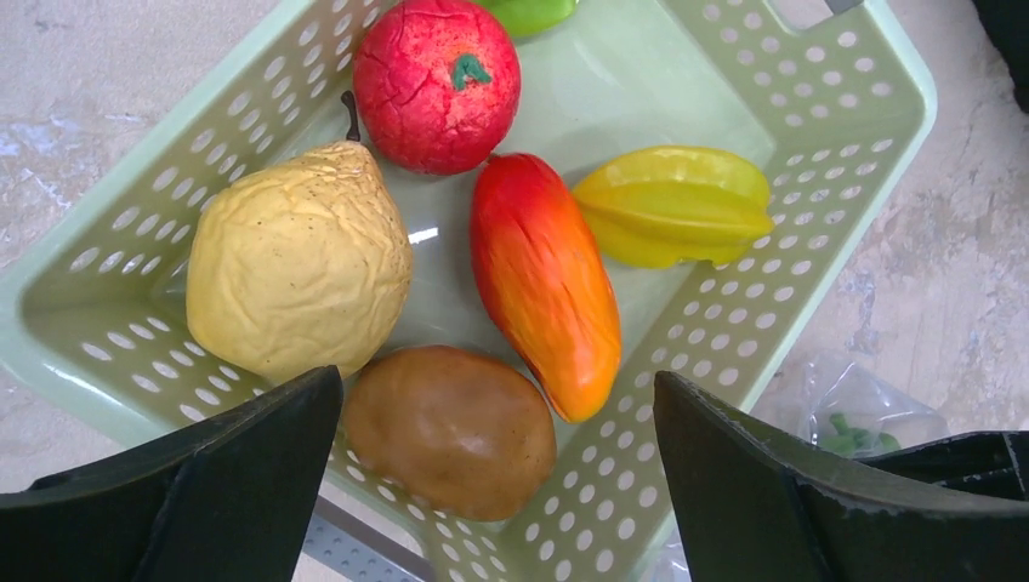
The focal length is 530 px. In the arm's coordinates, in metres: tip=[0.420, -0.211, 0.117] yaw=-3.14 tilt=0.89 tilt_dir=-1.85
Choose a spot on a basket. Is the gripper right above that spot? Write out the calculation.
Basket: pixel (812, 100)
Spot straight below the gripper: (456, 359)
Offset right in the image ≈ 0.184 m
Offset up in the image ≈ 0.126 m
Image right, in the arm's axes = (cos(yaw), sin(yaw)) = (cos(-3.14), sin(-3.14)) = (-1.000, -0.002)
Image up, in the arm's axes = (-sin(yaw), cos(yaw)) = (0.002, -1.000)
Move = offset right × image right + offset up × image up = 0.184 × (-1.000, -0.002) + 0.126 × (0.002, -1.000) = (-0.184, -0.126) m
New position = tip + move = (0.420, -0.211) + (-0.184, -0.126) = (0.236, -0.337) m
Distance to move = √((-0.184)² + (-0.126)²) = 0.223 m
Lined up (within 0.02 m)? 0.223 ≥ 0.02, so no
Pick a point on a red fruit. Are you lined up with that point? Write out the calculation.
Red fruit: pixel (437, 72)
Spot straight below the gripper: (456, 359)
Offset right in the image ≈ -0.012 m
Offset up in the image ≈ 0.099 m
Image right, in the arm's axes = (cos(yaw), sin(yaw)) = (cos(-3.14), sin(-3.14)) = (-1.000, -0.002)
Image up, in the arm's axes = (-sin(yaw), cos(yaw)) = (0.002, -1.000)
Move = offset right × image right + offset up × image up = -0.012 × (-1.000, -0.002) + 0.099 × (0.002, -1.000) = (0.012, -0.099) m
New position = tip + move = (0.420, -0.211) + (0.012, -0.099) = (0.432, -0.310) m
Distance to move = √(0.012² + (-0.099)²) = 0.100 m
Lined up (within 0.02 m)? 0.100 ≥ 0.02, so no
